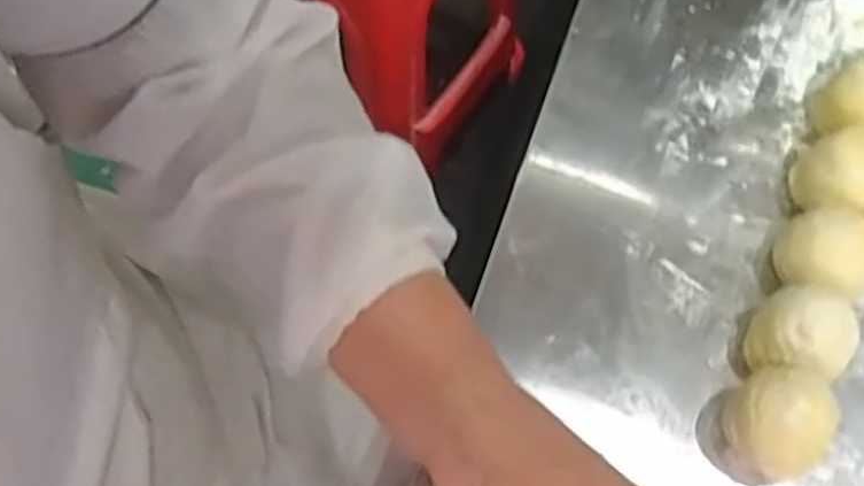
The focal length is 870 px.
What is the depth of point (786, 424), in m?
0.407
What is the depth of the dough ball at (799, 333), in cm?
44.4
